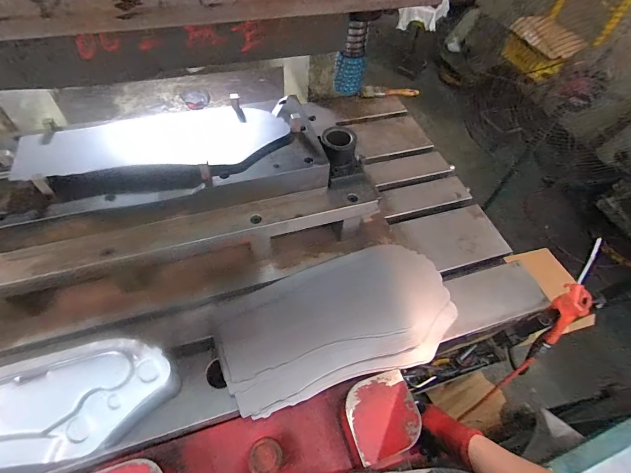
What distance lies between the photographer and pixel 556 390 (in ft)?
5.472

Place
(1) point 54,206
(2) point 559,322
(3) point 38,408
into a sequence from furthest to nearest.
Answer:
(2) point 559,322, (1) point 54,206, (3) point 38,408

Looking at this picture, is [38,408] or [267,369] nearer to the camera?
[38,408]

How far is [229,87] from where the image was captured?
1628 millimetres

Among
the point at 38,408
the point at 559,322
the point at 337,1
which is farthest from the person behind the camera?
the point at 559,322

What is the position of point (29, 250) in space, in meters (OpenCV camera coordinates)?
(-0.469, 0.023, 0.551)

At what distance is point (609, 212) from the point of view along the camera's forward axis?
6.696 ft

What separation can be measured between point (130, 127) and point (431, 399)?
5.404 ft

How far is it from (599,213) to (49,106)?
9.437 ft

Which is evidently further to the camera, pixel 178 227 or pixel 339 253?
pixel 339 253

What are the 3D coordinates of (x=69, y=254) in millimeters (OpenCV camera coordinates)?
(-422, 31, 576)

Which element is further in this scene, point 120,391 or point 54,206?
point 54,206

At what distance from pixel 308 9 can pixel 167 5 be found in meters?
0.137

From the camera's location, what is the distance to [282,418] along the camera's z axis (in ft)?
2.039

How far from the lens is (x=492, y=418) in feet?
5.241

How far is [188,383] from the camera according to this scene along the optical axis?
60.2 centimetres

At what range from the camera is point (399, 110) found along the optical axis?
1.124m

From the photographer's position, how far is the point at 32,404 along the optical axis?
428 mm

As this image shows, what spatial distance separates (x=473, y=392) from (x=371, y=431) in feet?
4.454

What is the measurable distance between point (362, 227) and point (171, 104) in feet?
3.828

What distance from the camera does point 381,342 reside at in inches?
25.43

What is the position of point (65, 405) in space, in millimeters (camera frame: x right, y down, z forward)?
(-330, 223, 443)

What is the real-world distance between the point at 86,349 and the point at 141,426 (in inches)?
7.61
